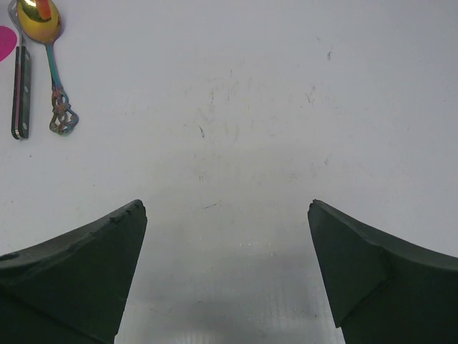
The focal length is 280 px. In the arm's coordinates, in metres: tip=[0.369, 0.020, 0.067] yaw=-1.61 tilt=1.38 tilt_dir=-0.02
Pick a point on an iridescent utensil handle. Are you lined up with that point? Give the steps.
Iridescent utensil handle: at (64, 121)
Spot straight below the gripper: (233, 235)
Gap right in the image ≈ -0.152 m
Gap up in the image ≈ 0.103 m
Image right, in the arm's axes = (cos(yaw), sin(yaw)) = (cos(-1.61), sin(-1.61)) = (-0.039, -0.999)
Image up, in the arm's axes = (-sin(yaw), cos(yaw)) = (0.999, -0.039)
Move = gap right × image right + gap up × image up = -0.152 × (-0.039, -0.999) + 0.103 × (0.999, -0.039) = (0.109, 0.148) m
Goal = tip + move = (0.369, 0.020) + (0.109, 0.148) = (0.478, 0.168) m
Distance to move = √(0.109² + 0.148²) = 0.184 m
Lined up (within 0.02 m)? 0.184 ≥ 0.02, so no
